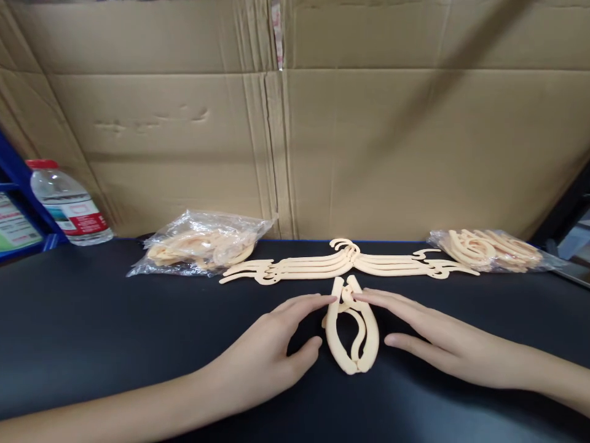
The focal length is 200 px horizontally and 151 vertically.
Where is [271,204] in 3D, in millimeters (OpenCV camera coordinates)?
(-53, -51, 462)

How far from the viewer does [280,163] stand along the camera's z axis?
15.97 inches

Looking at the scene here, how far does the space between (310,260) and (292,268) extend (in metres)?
0.041

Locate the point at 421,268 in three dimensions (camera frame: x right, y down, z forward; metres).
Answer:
(0.234, 0.115, 0.334)

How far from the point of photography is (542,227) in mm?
401

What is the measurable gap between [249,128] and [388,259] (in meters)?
0.431

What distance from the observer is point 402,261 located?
1.155 ft

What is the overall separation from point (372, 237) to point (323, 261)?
17.7 cm

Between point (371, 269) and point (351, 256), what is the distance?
0.052 meters

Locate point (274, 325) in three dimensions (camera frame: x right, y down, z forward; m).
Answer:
(-0.018, 0.126, 0.184)

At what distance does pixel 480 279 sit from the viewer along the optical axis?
0.304 m

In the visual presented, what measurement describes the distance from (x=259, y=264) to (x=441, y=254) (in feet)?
1.243

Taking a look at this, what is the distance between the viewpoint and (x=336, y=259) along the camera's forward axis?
1.195 ft

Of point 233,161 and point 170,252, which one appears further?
point 233,161

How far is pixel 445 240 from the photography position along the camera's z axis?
42.8 cm

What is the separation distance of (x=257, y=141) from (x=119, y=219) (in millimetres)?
418

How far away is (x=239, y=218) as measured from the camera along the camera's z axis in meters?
0.459

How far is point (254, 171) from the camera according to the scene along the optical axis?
0.433 m

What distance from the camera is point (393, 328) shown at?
0.675 feet
